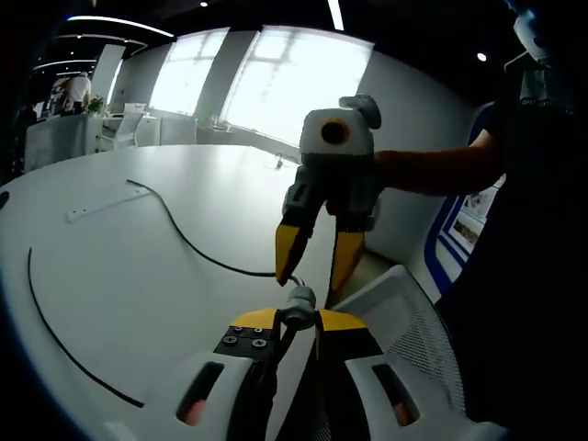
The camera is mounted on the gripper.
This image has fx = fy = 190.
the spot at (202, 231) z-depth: 429 mm.
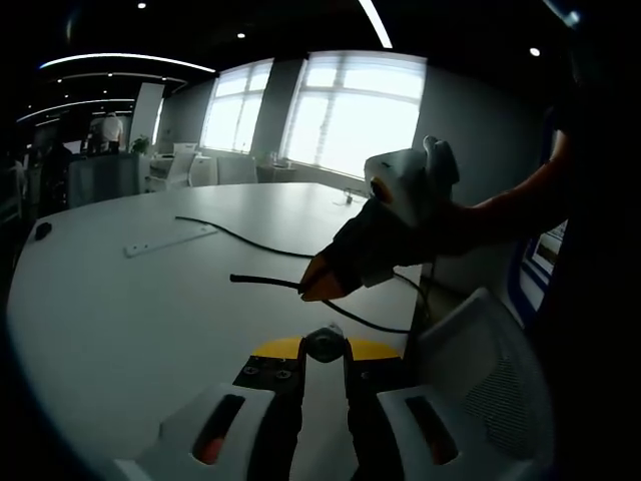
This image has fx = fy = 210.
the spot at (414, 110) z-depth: 1968 mm.
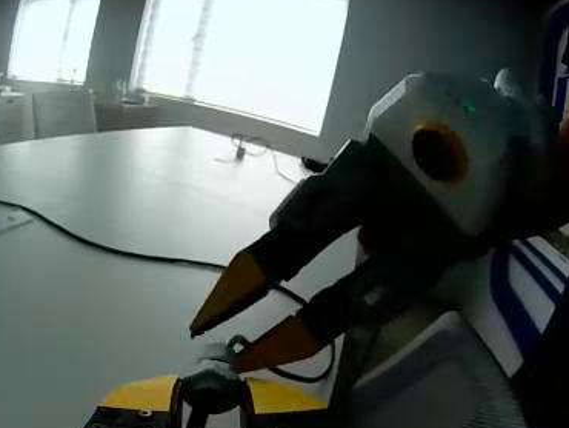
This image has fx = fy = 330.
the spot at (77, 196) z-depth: 621 mm.
